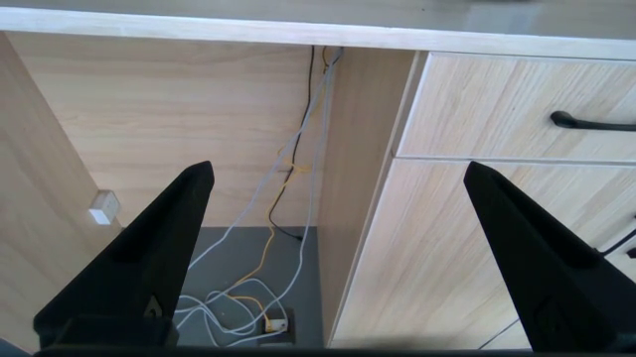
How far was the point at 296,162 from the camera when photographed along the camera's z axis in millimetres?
1053

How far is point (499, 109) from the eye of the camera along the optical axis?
0.360m

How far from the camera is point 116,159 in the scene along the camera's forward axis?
102.8 centimetres

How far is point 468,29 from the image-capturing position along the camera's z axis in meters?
0.296

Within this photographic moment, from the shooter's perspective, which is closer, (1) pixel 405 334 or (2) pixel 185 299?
(1) pixel 405 334

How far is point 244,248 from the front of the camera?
4.038 feet

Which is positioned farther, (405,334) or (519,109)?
(405,334)

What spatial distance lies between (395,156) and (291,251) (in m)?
0.887

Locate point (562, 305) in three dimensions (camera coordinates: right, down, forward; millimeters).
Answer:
(61, 28, 80)

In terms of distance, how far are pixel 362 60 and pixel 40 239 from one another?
0.944 m

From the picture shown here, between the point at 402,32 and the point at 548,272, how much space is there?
25.8cm

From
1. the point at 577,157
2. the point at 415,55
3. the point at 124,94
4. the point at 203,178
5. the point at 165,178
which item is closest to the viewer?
the point at 203,178

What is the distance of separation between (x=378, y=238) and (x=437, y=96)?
273 millimetres

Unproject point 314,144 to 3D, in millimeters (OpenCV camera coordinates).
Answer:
(-8, -141, 999)

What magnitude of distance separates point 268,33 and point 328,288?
794mm

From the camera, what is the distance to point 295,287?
3.789 ft

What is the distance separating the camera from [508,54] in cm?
30.5

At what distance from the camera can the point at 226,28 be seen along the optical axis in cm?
27.3

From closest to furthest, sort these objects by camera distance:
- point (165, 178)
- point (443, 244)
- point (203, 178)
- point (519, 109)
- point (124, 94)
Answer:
1. point (203, 178)
2. point (519, 109)
3. point (443, 244)
4. point (124, 94)
5. point (165, 178)

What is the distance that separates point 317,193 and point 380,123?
0.735 metres

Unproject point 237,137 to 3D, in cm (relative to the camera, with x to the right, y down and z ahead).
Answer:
(-23.9, -15.9, 97.6)

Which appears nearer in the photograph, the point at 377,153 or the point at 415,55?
the point at 415,55

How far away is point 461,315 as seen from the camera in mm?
801
